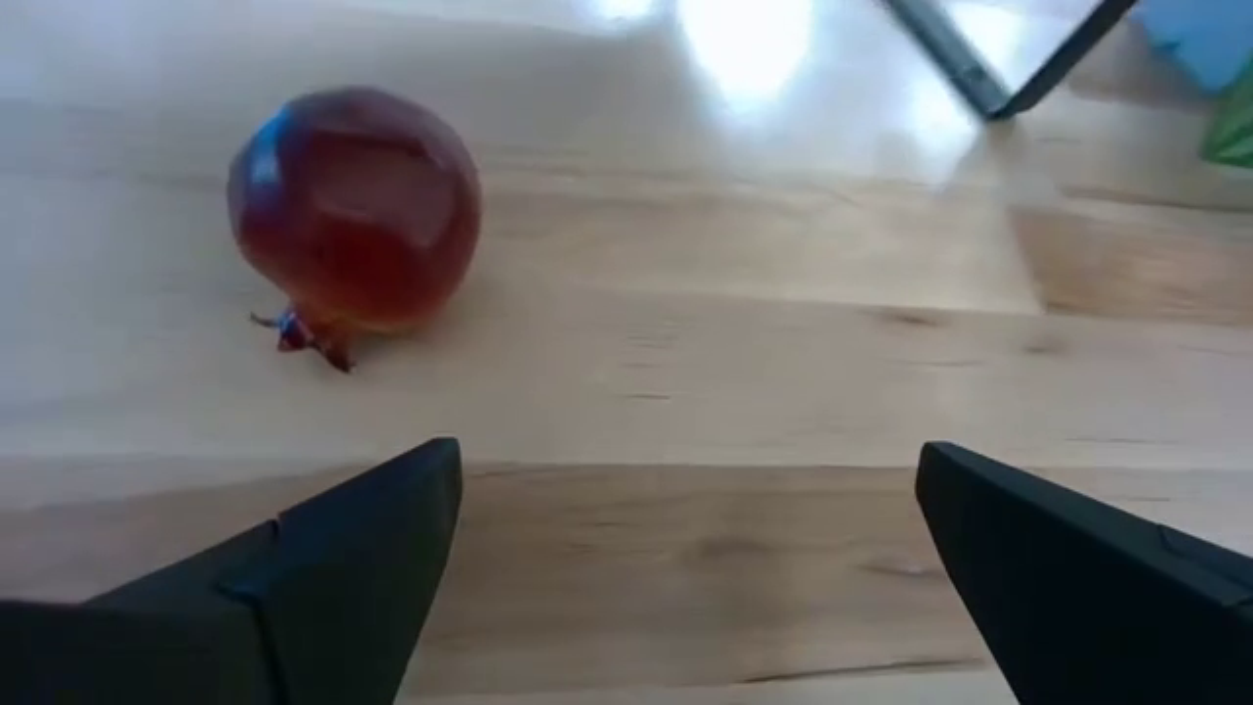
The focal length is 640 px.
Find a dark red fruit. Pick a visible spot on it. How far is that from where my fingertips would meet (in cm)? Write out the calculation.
Where the fingertips would meet: at (689, 468), depth: about 11.0 cm
Dark red fruit: at (355, 204), depth: about 11.4 cm
Ahead = object depth - fingertip depth = 11.4 - 11.0 = 0.4 cm
Right of the fingertips: about -6.0 cm
Down from the fingertips: about -4.7 cm
Total distance = sqrt(ahead^2 + right^2 + down^2) = sqrt(0.4^2 + (-6.0)^2 + (-4.7)^2) = 7.6 cm
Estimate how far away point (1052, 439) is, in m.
0.166
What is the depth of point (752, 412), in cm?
15.4
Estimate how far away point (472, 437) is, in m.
0.139
